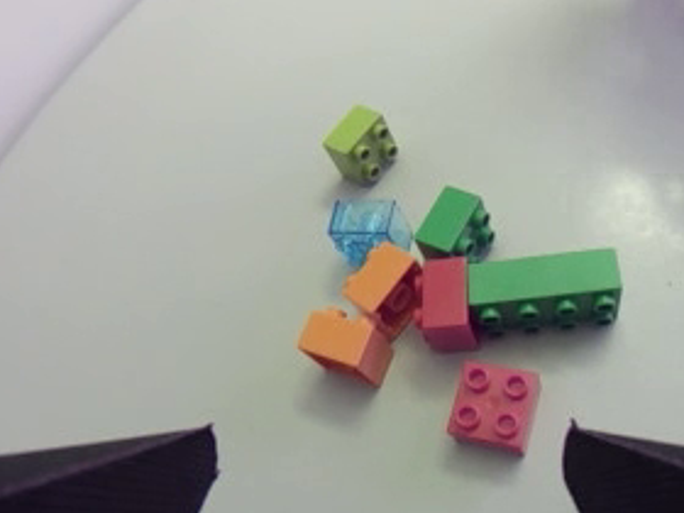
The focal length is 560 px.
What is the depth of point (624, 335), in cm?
22.8
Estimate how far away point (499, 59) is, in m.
0.32
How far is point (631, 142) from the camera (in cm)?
26.6
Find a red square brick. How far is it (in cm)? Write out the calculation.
Location: (499, 409)
Opposite edges: (484, 445), (502, 367)
Size in the image = √((502 − 484)² + (445 − 367)²) = 80 px
Actual size ≈ 3.2 cm
Distance from the camera = focal length × actual size ÷ size in the image = 560 × 3.2 ÷ 80 = 22.4 cm
